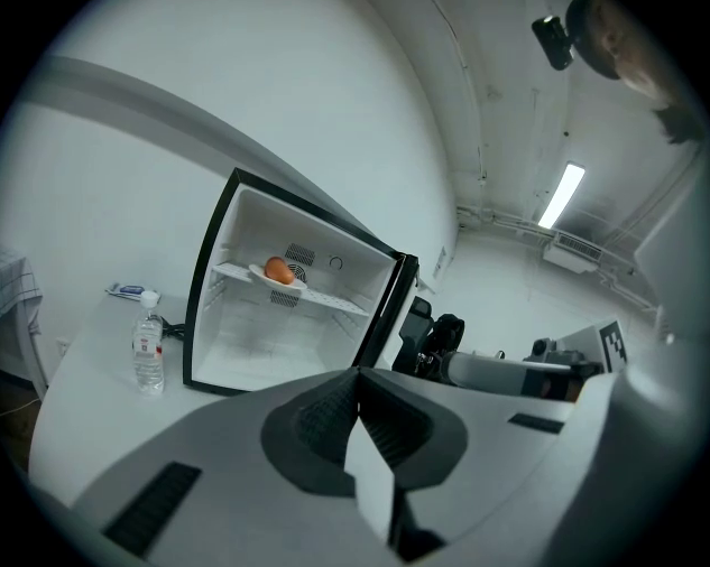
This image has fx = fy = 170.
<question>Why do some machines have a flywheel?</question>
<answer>A flywheel stores rotational energy and helps keep the machine's speed steady.</answer>
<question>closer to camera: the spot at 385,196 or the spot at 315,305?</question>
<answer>the spot at 315,305</answer>
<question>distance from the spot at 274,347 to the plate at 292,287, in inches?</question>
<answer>12.9 inches</answer>
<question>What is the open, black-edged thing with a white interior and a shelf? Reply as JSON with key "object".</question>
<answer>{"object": "mini fridge"}</answer>
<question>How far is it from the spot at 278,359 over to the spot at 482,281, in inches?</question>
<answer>140.0 inches</answer>
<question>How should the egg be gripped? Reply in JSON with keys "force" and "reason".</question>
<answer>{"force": "gentle", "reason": "the shell can crack"}</answer>
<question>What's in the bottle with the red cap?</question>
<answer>The bottle's cap is white, not red; the liquid looks clear.</answer>
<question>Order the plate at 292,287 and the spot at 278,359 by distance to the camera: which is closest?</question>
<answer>the plate at 292,287</answer>
